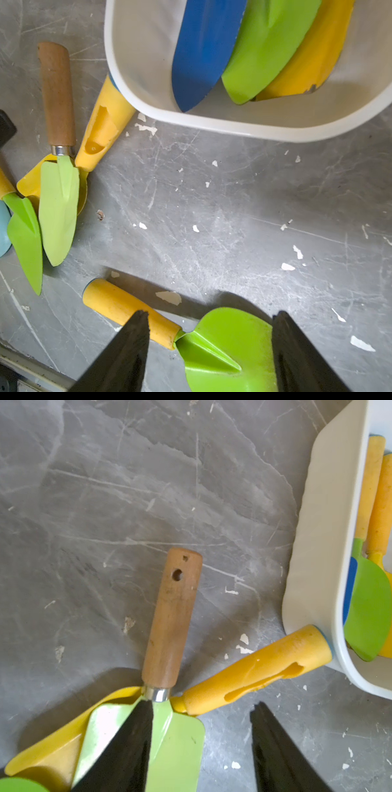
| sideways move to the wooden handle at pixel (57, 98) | left: 131 millimetres |
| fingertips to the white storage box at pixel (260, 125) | 89 millimetres |
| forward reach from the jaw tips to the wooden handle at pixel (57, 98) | 148 millimetres |
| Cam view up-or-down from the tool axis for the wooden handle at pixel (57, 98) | up |
